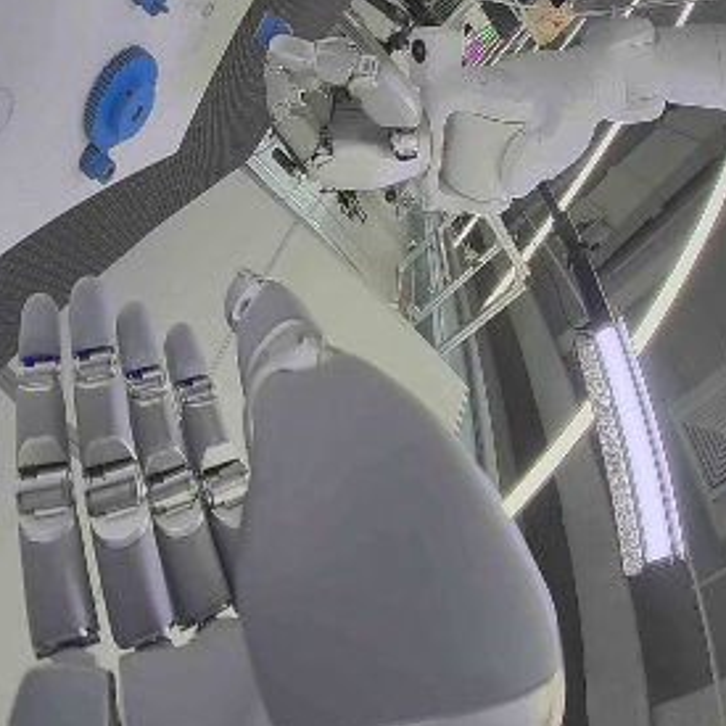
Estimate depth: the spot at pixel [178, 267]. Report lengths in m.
1.192 m
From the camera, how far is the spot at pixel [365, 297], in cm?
148.9 cm
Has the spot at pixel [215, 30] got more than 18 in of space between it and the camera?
No
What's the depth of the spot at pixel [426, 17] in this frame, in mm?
677 mm
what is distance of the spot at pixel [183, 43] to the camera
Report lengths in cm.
22.4 cm
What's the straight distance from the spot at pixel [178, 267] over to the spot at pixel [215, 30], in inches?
42.9 in
